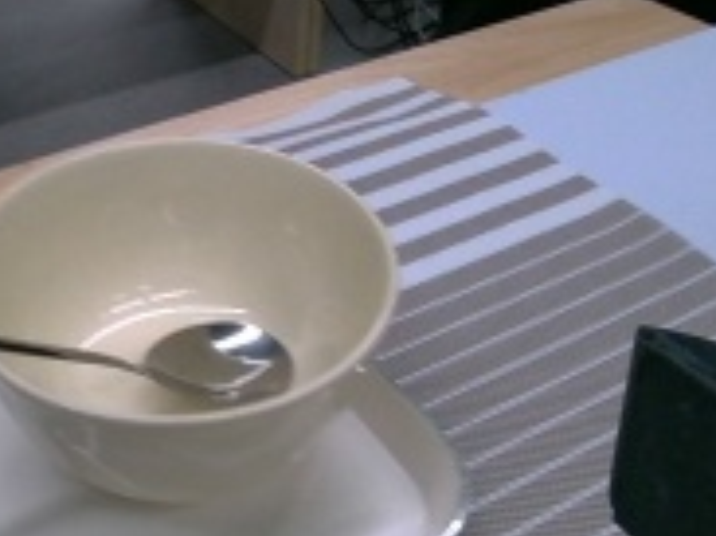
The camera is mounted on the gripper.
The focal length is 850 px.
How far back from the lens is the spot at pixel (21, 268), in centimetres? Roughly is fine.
Close to 24 cm.
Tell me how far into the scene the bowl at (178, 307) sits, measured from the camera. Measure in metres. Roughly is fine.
Its depth is about 0.28 m.
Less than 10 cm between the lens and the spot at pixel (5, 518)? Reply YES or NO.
NO.
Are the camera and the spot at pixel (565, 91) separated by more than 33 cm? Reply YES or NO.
YES.
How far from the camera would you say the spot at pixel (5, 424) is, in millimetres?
I'd say 258 mm.
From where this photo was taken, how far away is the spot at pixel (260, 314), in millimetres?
Looks like 287 mm.
